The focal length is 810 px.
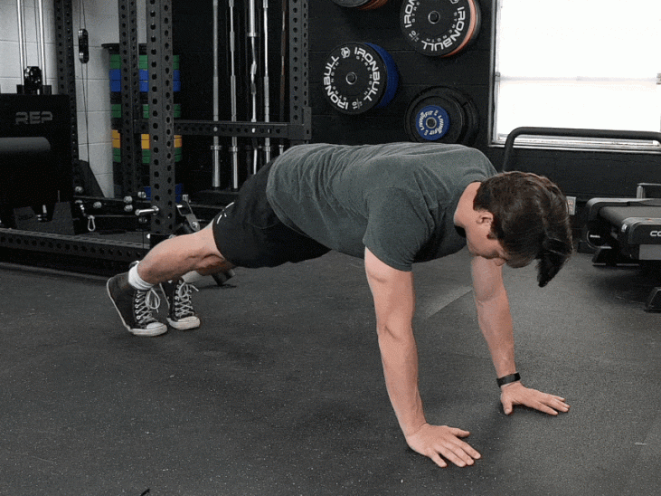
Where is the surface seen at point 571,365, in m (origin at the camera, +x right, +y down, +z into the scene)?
(0.77, 0.38, 2.57)

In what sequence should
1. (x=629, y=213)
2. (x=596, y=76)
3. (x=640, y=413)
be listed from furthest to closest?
(x=596, y=76) → (x=629, y=213) → (x=640, y=413)

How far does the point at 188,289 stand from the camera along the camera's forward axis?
303 cm

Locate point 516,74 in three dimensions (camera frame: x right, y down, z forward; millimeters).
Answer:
(1158, -1077, 4996)

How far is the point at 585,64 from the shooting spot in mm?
4780

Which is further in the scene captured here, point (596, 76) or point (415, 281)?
point (596, 76)

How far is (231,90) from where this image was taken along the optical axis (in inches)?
213

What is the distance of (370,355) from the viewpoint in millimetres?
2653

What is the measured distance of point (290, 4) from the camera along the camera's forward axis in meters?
4.12

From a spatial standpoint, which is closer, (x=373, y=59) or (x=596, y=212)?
(x=596, y=212)

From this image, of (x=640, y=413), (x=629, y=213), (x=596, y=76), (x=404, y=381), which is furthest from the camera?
(x=596, y=76)

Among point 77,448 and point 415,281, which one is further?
point 415,281

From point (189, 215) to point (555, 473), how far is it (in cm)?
214

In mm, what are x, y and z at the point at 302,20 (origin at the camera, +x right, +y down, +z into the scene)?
(-140, -1146, 4103)

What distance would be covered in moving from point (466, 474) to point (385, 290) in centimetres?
46

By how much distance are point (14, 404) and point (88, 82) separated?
3.69 m

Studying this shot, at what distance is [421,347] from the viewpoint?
9.02 ft

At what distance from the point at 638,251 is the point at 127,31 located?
3214mm

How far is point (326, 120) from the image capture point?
5578 mm

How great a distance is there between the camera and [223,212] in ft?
7.69

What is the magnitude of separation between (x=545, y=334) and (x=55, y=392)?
5.49 ft

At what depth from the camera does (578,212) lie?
4.82 metres

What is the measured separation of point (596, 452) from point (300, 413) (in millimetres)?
762
